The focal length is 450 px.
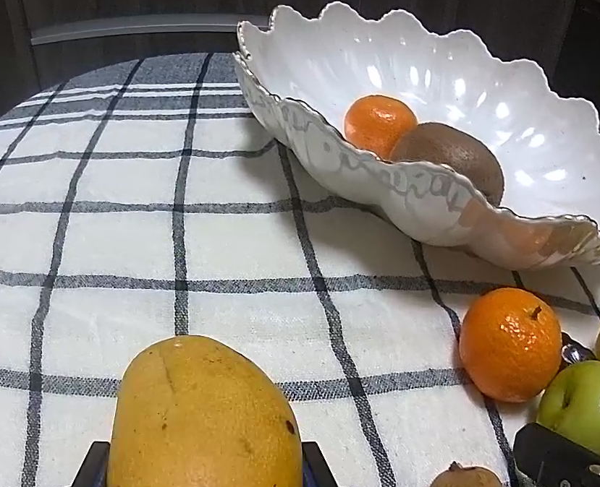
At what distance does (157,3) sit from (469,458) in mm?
792

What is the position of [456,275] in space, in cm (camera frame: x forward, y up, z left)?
(22.5, -1.3, -8.3)

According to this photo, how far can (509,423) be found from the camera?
0.540ft

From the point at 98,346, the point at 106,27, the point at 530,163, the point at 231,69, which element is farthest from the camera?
the point at 106,27

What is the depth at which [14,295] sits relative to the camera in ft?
0.55

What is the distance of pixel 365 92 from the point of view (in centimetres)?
34.7

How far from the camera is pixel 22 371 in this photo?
142 millimetres

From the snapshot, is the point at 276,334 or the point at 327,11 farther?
the point at 327,11

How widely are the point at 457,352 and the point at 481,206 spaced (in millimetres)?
66

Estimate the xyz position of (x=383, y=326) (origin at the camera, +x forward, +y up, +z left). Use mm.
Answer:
(190, -35, -37)

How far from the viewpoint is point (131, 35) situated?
27.83 inches

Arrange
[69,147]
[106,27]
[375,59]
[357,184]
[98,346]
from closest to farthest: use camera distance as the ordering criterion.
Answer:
1. [98,346]
2. [357,184]
3. [69,147]
4. [375,59]
5. [106,27]

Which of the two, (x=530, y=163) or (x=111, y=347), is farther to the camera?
(x=530, y=163)

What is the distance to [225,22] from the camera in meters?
0.72

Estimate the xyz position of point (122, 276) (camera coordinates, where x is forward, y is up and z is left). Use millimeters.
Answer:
(186, -13, 78)

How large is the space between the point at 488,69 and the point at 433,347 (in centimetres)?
28.7

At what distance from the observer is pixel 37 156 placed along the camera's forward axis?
0.25 metres

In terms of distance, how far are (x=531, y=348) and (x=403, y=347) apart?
0.184ft

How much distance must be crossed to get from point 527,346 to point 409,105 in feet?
0.82

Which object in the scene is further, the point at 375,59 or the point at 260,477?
the point at 375,59

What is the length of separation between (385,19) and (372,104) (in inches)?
6.28

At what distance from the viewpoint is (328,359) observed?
0.17 meters

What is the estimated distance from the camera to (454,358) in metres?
0.18
